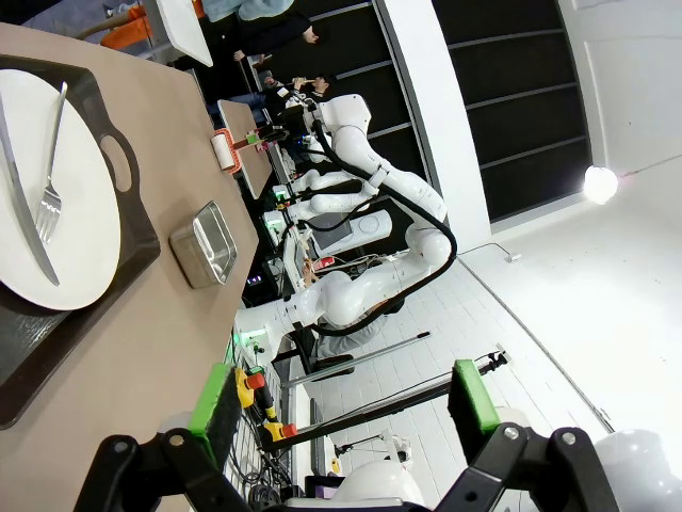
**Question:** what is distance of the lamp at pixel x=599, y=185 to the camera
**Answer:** 2666 mm from the camera.

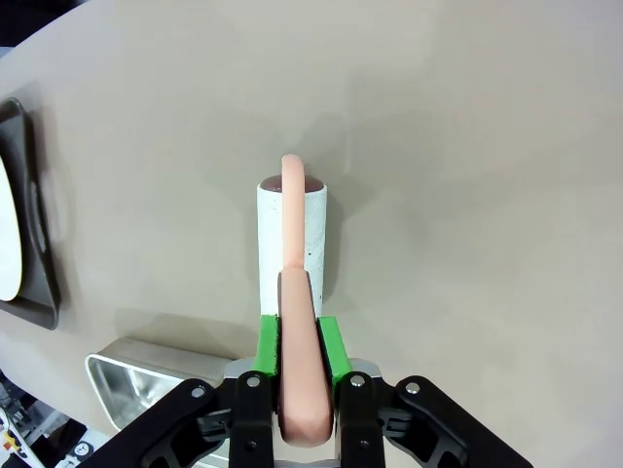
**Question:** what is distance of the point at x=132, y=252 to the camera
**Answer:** 311 mm from the camera.

